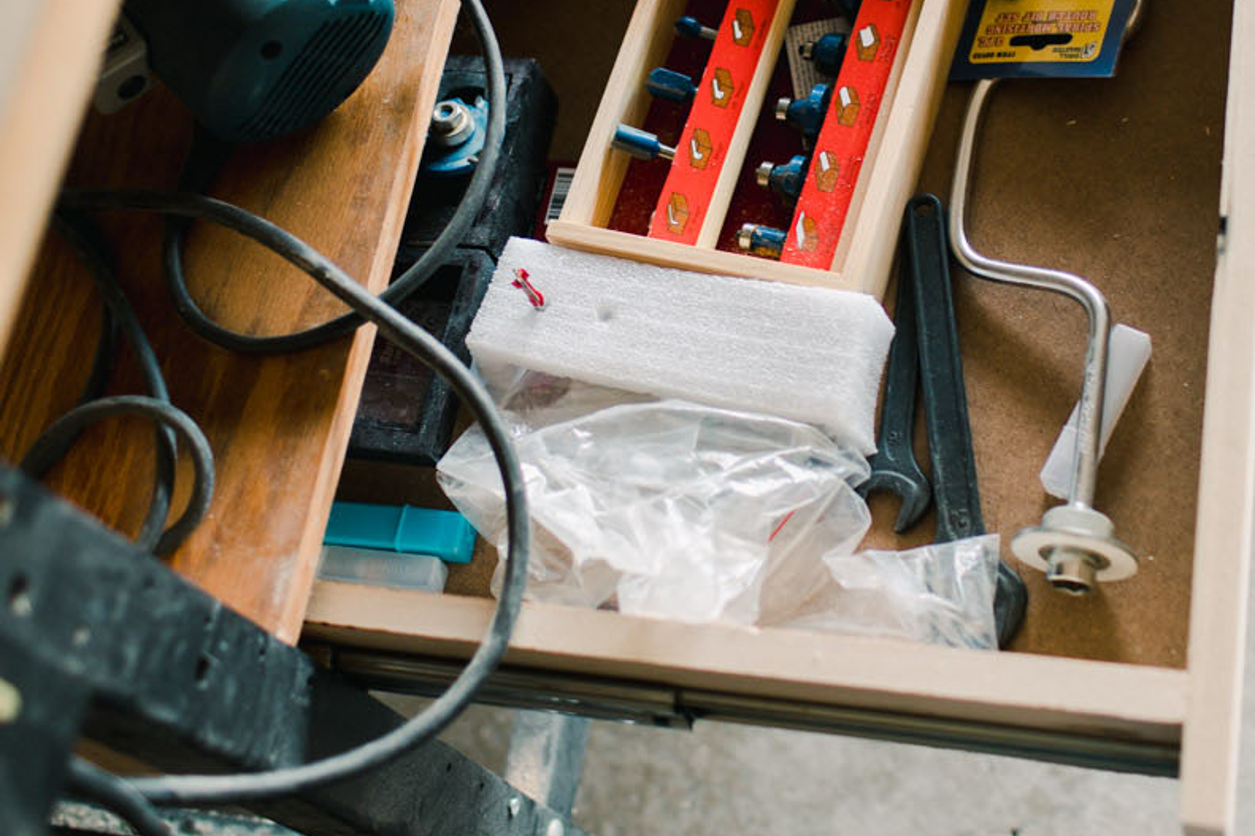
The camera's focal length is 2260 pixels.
* **sensor-to-open-end wrench seen at 951,402 distance (millimetres):** 1179
* **measured depth of the clear plastic bag seen at 710,519 (millimetres):** 1122
* **line length the open-end wrench seen at 951,402 to the clear plastic bag seen at 710,519 (millimetres):** 148
* **the wooden tray organizer depth from viewpoint (millimetres):** 1243
* **the point at 716,651 to the wooden tray organizer seen at 740,157 straight line (millimetres):** 319
* **which farther the point at 1154,168 vs the point at 438,621:** point at 1154,168
